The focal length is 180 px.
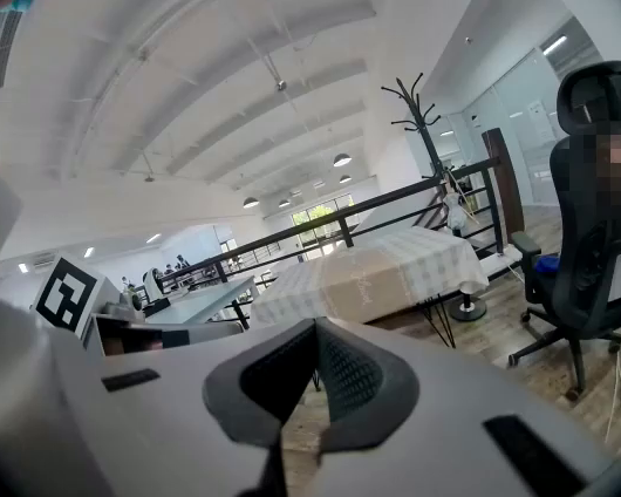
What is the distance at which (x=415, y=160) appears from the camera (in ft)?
10.01

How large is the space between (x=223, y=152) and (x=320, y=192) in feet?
10.18

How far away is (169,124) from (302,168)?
399.6 centimetres

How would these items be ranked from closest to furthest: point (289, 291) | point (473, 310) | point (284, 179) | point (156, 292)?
point (289, 291) < point (473, 310) < point (156, 292) < point (284, 179)

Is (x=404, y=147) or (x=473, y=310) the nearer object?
(x=473, y=310)

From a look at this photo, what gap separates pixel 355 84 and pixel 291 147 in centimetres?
236.8

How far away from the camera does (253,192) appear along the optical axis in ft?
19.19

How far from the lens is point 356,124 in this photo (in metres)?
4.32

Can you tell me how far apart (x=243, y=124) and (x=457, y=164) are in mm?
4851

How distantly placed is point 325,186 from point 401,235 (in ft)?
15.90

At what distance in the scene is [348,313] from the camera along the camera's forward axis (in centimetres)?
73.0

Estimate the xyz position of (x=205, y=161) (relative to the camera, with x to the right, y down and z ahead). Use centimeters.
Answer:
(-279.4, -226.2, 399.8)

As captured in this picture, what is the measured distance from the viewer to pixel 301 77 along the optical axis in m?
2.51

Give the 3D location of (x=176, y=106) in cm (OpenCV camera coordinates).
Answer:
(-216.4, -220.9, 192.8)

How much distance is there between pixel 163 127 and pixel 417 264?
157.06 inches

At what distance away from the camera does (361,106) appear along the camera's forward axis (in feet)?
12.01

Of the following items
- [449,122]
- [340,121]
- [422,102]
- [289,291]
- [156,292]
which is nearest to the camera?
[289,291]

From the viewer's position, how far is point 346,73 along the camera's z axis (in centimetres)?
257.2

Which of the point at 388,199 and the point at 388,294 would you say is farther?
the point at 388,199

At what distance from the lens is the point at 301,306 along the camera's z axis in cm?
76.9

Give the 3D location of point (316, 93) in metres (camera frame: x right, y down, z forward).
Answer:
(0.120, -3.287, 2.990)

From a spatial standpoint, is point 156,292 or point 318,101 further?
point 318,101

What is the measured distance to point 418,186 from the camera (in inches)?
47.70
